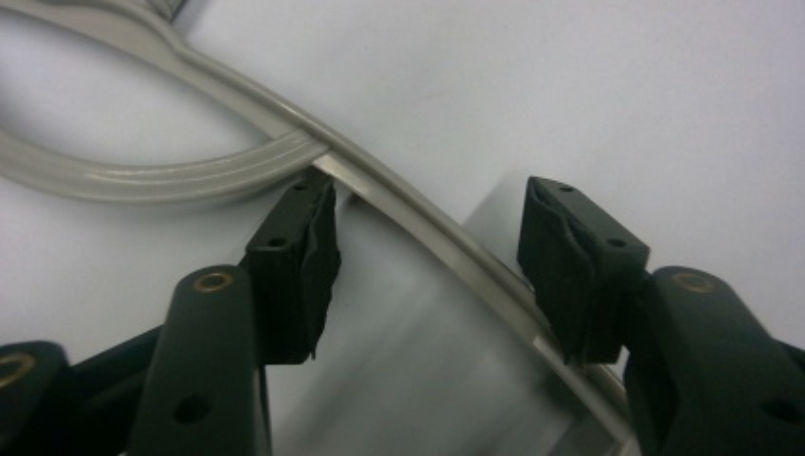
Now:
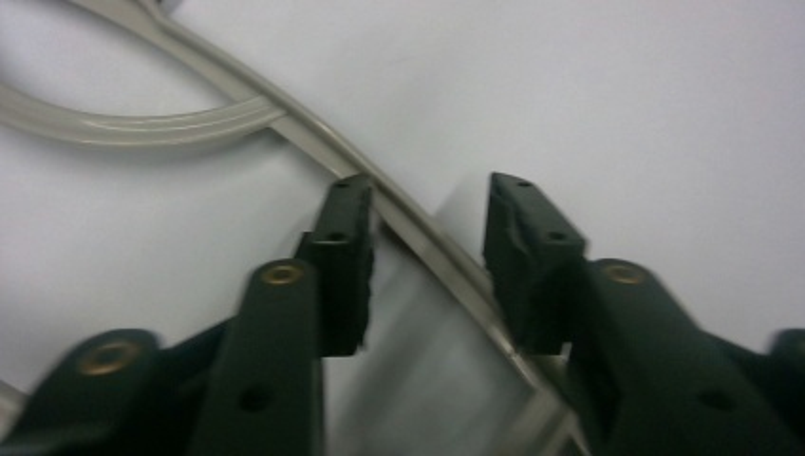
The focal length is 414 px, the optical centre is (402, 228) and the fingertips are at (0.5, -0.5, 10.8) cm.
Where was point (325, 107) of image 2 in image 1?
[358, 131]
